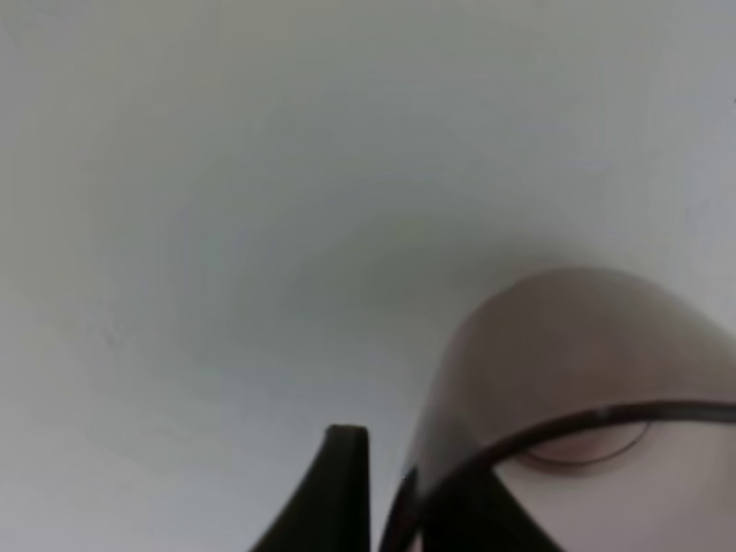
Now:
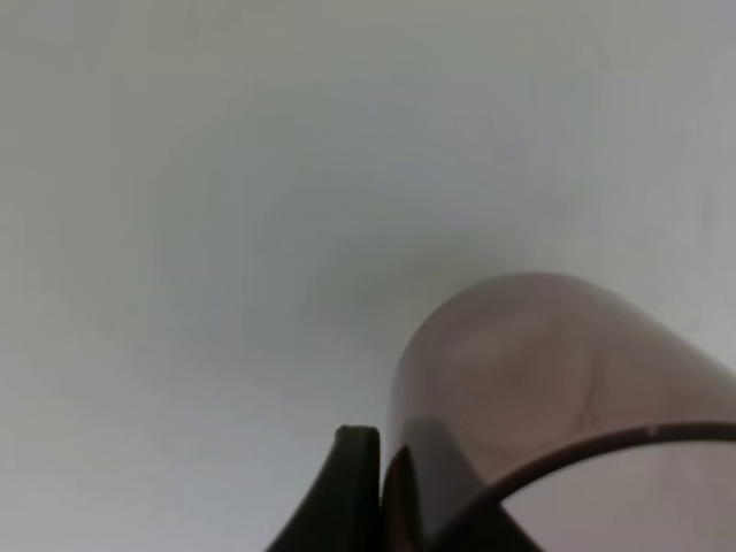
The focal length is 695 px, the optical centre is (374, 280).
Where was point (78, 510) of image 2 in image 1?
[41, 525]
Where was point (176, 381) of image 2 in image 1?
[148, 382]
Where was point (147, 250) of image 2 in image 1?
[110, 231]
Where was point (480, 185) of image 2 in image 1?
[501, 154]
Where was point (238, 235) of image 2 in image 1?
[217, 213]
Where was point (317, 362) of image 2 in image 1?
[311, 360]
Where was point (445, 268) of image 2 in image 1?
[459, 252]
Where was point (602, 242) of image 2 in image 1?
[643, 221]
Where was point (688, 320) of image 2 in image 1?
out of view
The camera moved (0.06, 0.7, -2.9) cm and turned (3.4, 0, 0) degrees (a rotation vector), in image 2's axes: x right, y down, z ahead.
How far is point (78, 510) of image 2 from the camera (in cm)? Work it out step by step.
Match in image 1: (41, 525)
Lens distortion: small
Without the rotation = (41, 525) rotated by (-3.4, 0, 0) degrees = (33, 572)
Disparity in y = 572 - 510 = 62 px
Pixels from centre = 572 - 280 = 292 px
Depth = (focal length * move down - pixels from centre * move ahead) / disparity = (695 * 0.7 - 292 * (-2.9)) / 62 = (486.5 - (-846.8)) / 62 = 1333.3 / 62 = 21.5 cm
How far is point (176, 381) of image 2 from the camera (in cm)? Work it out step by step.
Match in image 1: (148, 382)
Lens distortion: small
Without the rotation = (148, 382) rotated by (-3.4, 0, 0) degrees = (146, 425)
Disparity in y = 425 - 381 = 44 px
Pixels from centre = 425 - 280 = 145 px
Depth = (focal length * move down - pixels from centre * move ahead) / disparity = (695 * 0.7 - 145 * (-2.9)) / 44 = (486.5 - (-420.5)) / 44 = 907 / 44 = 20.6 cm
